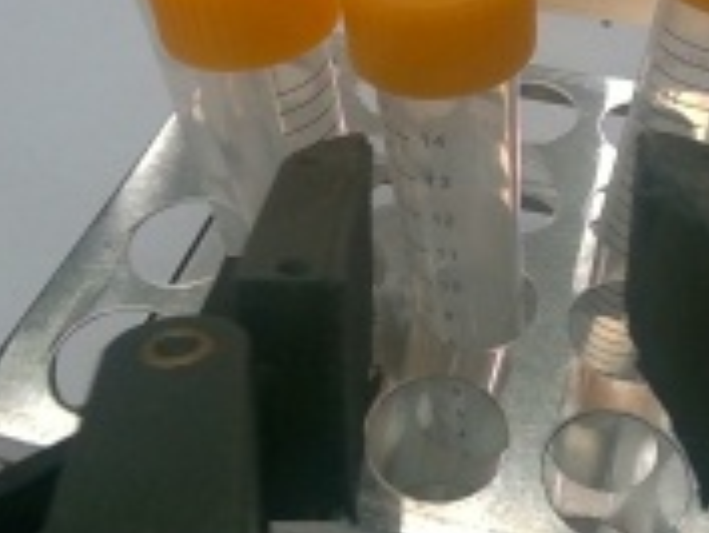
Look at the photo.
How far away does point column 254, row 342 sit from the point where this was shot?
3.0 inches.
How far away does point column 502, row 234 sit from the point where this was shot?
4.4 inches.
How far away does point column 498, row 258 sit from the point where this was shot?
4.5 inches.
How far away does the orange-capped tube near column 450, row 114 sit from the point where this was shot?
3.6 inches.
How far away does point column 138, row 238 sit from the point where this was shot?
5.9 inches.
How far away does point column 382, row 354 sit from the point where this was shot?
4.8 inches.
